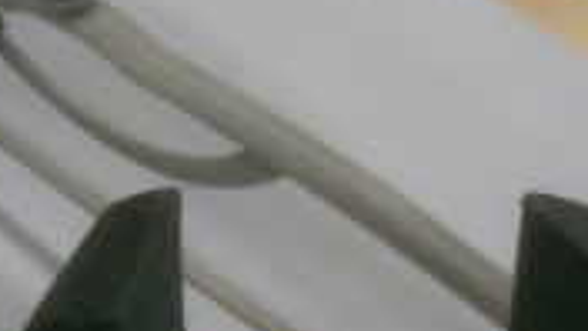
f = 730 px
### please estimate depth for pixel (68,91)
about 13.0 inches

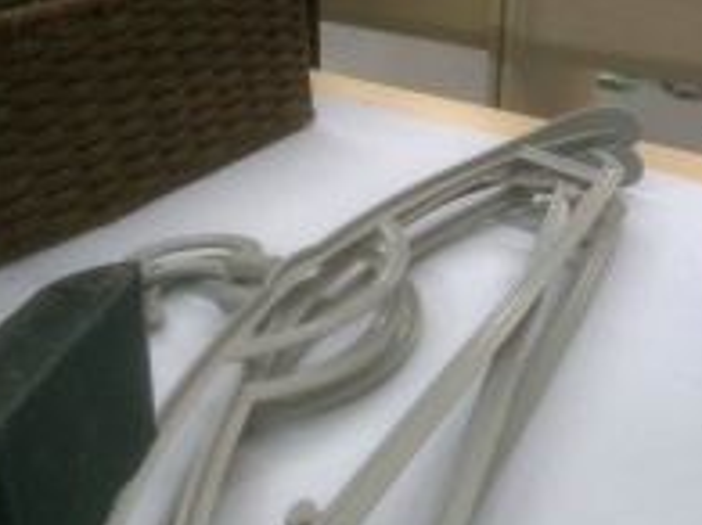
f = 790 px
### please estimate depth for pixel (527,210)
about 16.9 inches

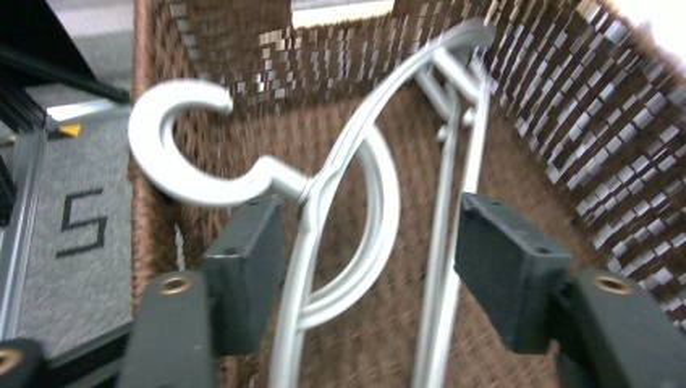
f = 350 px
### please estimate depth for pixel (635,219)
about 8.2 inches

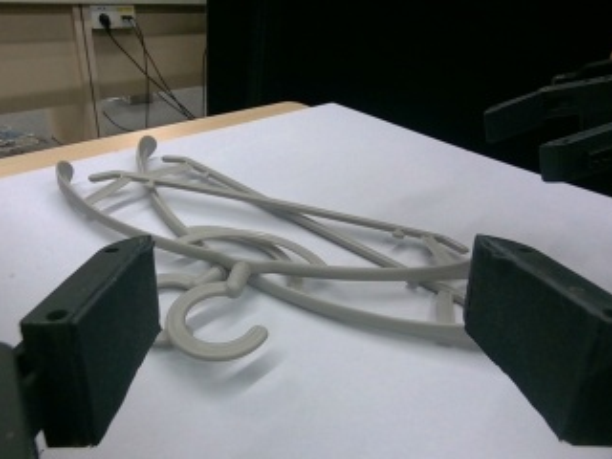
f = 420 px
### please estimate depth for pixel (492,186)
about 20.1 inches

